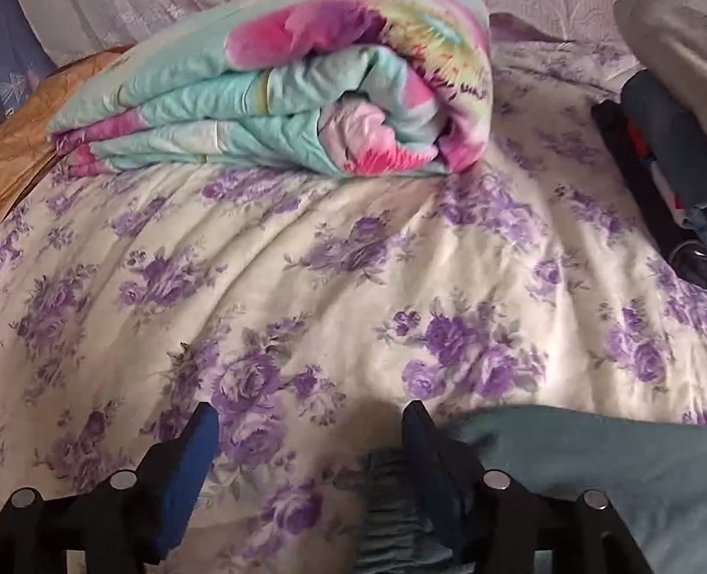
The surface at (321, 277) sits 6 in from the camera.
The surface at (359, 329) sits 6 in from the camera.
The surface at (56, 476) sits 4 in from the camera.
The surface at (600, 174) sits 9 in from the camera.
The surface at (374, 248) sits 7 in from the camera.
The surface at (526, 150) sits 10 in from the camera.
